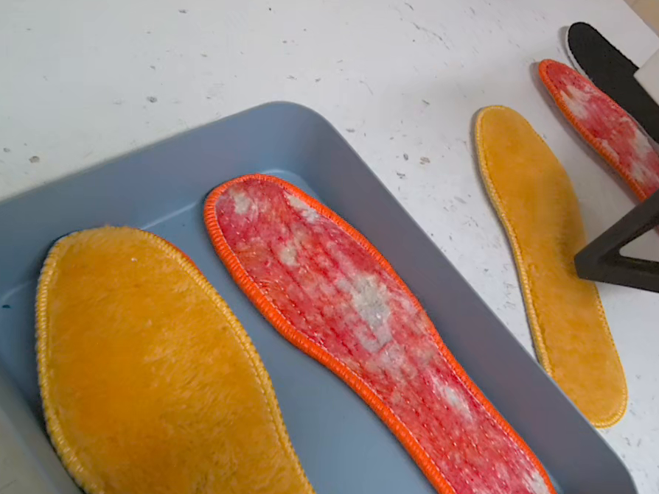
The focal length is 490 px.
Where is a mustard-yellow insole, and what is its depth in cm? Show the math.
Position in the image: (525, 177)
Edge pixels: (504, 108), (603, 427)
Size in the image = sqrt((603 - 504)**2 + (427 - 108)**2) = 334 px
Real size ~ 23.6 cm
Distance = focal length * real size / size in the image = 490 * 23.6 / 334 = 34.6 cm
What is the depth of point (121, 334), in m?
0.201
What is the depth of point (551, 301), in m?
0.318
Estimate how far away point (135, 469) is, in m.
0.182
